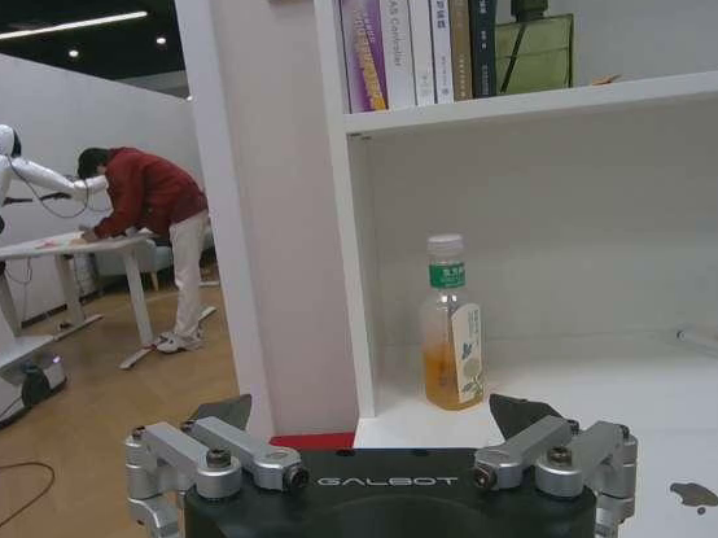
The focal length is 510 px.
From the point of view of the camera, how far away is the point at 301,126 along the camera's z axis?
30.63 inches

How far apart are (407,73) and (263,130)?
29.6 centimetres

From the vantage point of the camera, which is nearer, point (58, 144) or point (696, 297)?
point (696, 297)

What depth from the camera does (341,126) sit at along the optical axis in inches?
20.85

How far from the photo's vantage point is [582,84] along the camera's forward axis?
716mm

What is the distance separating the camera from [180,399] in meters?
2.462

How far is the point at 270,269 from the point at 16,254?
2879 mm

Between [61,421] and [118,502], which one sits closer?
[118,502]

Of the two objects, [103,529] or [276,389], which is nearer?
[276,389]

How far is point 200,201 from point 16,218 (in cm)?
198.1

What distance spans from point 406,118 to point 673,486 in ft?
1.342

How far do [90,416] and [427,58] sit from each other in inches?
96.87

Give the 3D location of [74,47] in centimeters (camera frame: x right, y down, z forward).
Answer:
(-325.0, -253.1, 578.2)

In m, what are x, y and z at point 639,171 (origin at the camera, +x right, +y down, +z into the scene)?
(0.396, -0.137, 0.733)

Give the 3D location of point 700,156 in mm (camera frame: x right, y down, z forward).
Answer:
(473, -156, 721)

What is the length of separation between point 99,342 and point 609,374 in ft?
11.641

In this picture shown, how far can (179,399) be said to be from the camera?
2.464 metres

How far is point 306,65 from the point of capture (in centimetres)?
75.8

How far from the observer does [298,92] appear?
767 millimetres

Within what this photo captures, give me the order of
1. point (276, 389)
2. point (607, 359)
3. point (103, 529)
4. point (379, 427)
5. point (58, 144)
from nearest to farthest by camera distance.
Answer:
point (379, 427), point (607, 359), point (276, 389), point (103, 529), point (58, 144)

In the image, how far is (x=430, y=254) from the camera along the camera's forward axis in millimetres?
585

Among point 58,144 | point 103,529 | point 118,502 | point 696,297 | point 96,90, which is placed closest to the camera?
point 696,297

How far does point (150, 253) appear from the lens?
470.5 cm
